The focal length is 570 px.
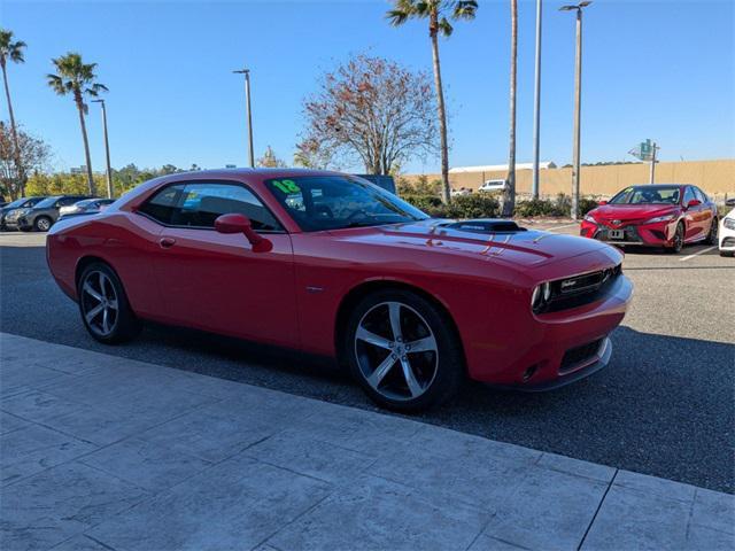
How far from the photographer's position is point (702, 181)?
53781 millimetres

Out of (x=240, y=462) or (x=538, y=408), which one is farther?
(x=538, y=408)

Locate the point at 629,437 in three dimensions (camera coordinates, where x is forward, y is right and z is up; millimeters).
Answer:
(3084, 1409, -873)

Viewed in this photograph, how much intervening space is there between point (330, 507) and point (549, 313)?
4.99ft

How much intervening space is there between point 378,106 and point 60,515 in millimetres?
26924

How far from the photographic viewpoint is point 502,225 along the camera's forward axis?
155 inches

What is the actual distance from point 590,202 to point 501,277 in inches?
879

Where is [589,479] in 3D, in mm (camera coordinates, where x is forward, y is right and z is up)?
(2637, 1020, -936)

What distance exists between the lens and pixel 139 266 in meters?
4.70

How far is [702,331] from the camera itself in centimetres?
533

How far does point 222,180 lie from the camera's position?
4.35 meters

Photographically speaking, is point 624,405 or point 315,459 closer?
point 315,459

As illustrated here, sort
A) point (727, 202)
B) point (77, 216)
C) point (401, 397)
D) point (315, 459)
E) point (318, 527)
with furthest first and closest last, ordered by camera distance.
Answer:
point (727, 202)
point (77, 216)
point (401, 397)
point (315, 459)
point (318, 527)

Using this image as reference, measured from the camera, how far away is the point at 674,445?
2.99 m

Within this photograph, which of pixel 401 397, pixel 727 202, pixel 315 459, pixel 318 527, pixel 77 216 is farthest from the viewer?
pixel 727 202

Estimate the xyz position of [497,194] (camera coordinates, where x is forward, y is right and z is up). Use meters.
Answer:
(34.94, 7.93, 4.93)

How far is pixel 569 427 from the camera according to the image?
10.6 feet

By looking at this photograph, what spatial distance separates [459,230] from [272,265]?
1.27 meters

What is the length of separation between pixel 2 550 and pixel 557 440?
258 cm

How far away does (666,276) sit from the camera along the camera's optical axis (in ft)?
28.3

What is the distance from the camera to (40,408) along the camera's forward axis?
368 cm

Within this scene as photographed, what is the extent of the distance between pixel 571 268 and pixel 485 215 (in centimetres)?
2082

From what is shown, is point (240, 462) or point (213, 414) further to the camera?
point (213, 414)
